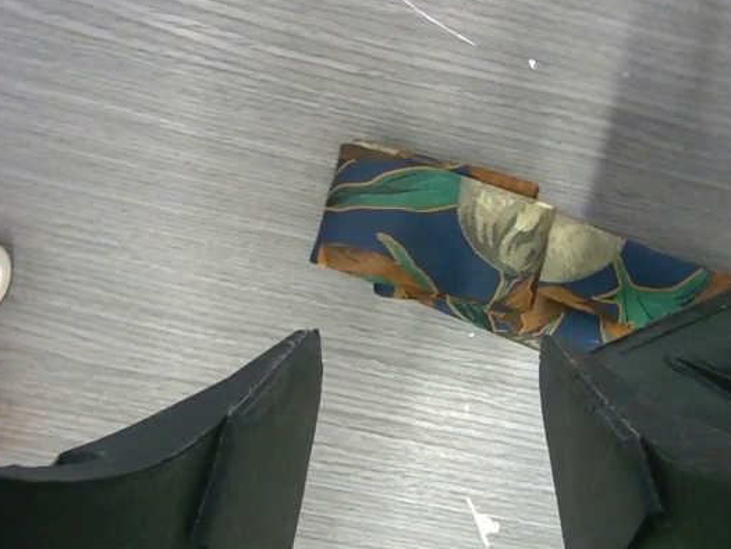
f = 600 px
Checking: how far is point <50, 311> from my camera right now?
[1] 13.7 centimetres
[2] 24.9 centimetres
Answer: [2]
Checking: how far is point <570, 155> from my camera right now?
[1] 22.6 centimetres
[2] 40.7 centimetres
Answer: [1]
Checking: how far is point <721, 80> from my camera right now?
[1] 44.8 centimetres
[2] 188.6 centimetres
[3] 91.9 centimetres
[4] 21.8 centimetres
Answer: [4]
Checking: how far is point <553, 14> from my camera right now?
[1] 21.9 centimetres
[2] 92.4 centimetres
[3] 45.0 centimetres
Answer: [1]
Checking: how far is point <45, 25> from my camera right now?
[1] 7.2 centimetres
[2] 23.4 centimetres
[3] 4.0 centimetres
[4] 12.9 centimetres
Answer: [2]
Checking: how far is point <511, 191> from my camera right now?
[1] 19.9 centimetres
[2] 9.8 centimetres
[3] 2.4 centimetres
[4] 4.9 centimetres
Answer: [1]
